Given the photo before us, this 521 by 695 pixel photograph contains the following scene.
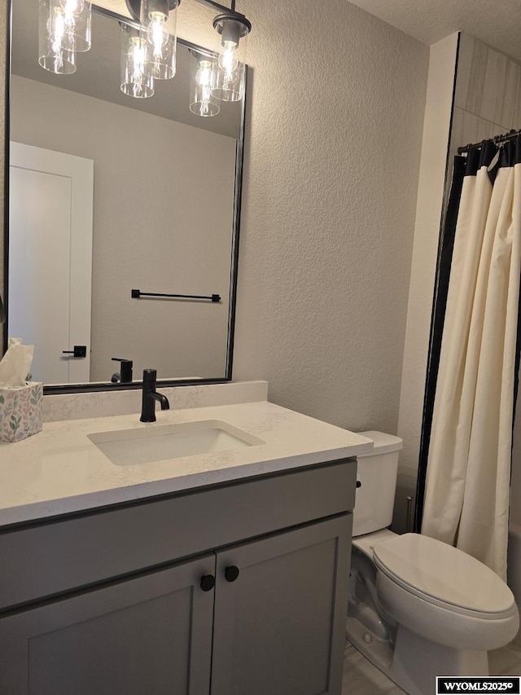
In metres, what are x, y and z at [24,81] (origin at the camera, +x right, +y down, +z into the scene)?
(-0.65, -0.73, 1.30)

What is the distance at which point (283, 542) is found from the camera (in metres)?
1.22

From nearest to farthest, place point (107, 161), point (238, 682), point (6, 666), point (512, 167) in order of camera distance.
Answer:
point (6, 666) < point (238, 682) < point (107, 161) < point (512, 167)

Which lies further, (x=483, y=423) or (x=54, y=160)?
(x=483, y=423)

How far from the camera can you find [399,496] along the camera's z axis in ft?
7.55

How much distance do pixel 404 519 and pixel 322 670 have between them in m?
1.06

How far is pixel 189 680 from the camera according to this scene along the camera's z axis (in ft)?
3.63

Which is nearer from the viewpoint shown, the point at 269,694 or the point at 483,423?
the point at 269,694

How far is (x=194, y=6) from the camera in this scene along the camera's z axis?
1.54 metres

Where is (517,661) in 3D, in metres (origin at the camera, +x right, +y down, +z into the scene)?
(1.00, 1.22, 1.84)

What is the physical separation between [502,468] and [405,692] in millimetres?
879

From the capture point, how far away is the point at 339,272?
6.62 ft

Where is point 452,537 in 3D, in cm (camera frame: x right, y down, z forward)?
(81, 80, 200)

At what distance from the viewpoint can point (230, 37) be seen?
151cm

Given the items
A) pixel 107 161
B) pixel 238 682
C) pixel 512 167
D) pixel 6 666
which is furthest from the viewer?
pixel 512 167

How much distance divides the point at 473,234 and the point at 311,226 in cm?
66

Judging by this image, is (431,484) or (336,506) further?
(431,484)

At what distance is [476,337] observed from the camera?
192 centimetres

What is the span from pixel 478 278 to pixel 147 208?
1313 mm

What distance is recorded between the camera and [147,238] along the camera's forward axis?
154 centimetres

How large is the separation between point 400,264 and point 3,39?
1.72 m

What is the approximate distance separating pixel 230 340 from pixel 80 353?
0.53 meters

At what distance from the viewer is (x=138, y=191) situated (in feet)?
4.94
